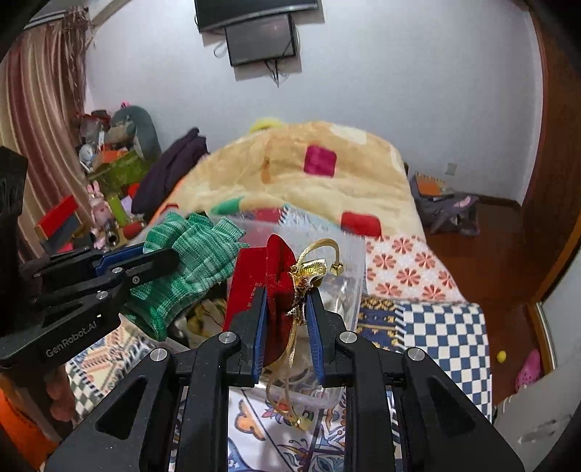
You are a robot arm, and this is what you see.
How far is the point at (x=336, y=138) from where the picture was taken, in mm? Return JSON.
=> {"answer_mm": 587}
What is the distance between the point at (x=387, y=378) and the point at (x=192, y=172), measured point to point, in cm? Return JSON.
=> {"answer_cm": 79.1}
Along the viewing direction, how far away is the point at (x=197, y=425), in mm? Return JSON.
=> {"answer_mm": 39}
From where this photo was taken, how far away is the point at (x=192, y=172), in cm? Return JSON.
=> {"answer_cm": 70.9}
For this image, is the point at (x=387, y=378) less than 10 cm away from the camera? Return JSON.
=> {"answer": true}
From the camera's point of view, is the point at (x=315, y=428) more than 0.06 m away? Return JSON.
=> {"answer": true}
